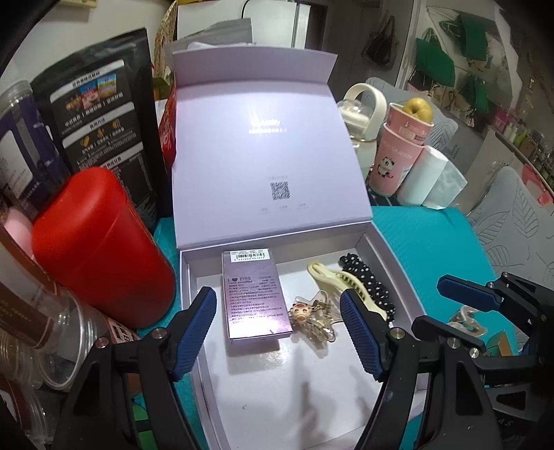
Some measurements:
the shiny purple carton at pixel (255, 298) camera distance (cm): 17
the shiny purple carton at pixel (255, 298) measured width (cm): 5
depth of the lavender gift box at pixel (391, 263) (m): 0.22
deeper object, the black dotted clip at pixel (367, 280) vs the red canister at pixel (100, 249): black dotted clip
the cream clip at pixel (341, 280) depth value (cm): 22
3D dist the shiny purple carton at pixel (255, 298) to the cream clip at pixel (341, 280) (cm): 10
